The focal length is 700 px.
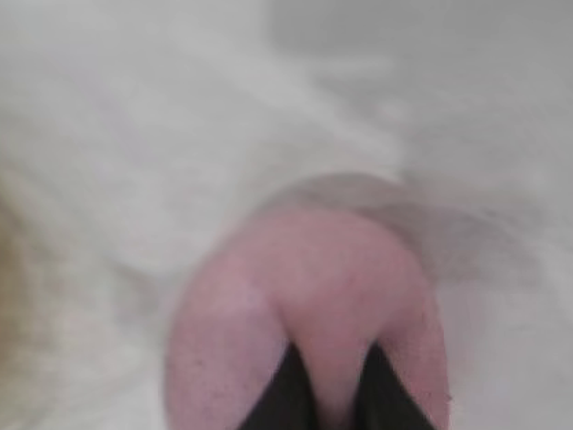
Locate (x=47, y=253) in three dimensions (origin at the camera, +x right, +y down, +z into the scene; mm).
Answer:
(-56, 9, 170)

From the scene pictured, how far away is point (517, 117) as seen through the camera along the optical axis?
5.32 inches

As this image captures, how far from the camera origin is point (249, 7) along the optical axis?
5.61 inches

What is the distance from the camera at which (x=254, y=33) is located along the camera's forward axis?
0.470 feet

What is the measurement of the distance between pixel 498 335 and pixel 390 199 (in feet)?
0.12

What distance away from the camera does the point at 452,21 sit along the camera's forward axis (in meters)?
0.13

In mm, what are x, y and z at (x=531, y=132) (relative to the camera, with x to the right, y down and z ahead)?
(48, -16, 135)

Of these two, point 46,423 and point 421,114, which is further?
point 46,423

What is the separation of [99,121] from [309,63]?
0.05 metres

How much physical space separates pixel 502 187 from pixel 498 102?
17mm

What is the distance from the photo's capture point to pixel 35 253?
0.17 metres

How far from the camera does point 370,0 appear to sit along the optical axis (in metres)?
0.14

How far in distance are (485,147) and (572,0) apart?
0.03 m

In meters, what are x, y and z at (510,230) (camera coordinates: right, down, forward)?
(0.046, 0.003, 0.141)

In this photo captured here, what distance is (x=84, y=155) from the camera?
0.16 m

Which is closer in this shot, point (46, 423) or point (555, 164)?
point (555, 164)

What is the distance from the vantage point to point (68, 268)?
0.556ft

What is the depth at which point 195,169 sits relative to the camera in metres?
0.15

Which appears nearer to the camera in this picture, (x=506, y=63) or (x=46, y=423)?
(x=506, y=63)

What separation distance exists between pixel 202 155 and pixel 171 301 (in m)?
0.04

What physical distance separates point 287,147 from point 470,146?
0.123 feet
